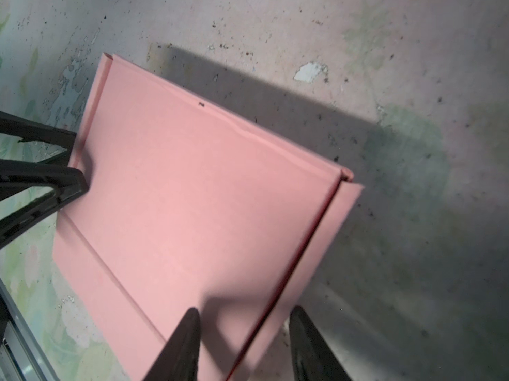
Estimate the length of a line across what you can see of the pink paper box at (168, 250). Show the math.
Actual size ≈ 13.2 cm
Opposite edges: (116, 356), (236, 115)
Apparent size = √((236 - 116)² + (356 - 115)²) = 269 px
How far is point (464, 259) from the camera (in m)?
0.10
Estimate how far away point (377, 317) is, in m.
0.11
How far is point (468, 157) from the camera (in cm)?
9.7
